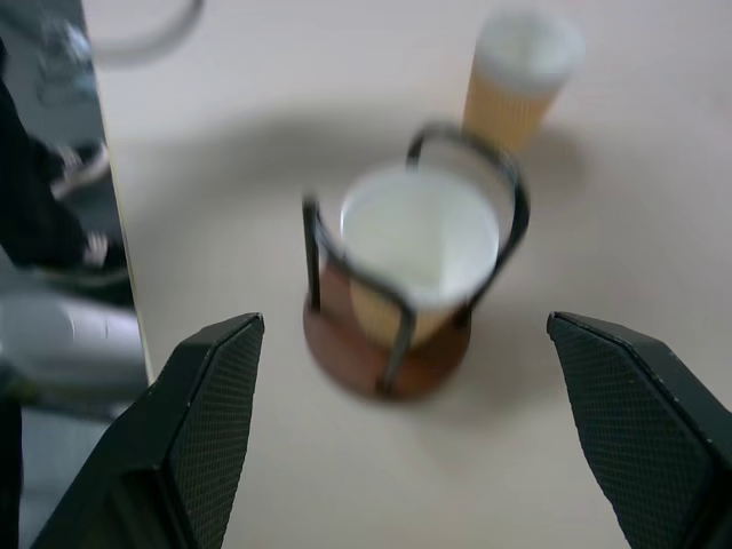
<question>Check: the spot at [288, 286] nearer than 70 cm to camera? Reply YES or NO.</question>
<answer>YES</answer>
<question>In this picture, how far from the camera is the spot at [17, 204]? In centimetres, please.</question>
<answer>88.7 cm</answer>
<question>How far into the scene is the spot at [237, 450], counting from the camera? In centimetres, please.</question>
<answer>8.2 cm</answer>
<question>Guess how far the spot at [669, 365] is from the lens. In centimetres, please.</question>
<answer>7.2 cm</answer>
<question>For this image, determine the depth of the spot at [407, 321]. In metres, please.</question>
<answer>0.183 m</answer>
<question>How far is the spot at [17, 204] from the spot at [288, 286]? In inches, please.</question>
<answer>34.5 in</answer>
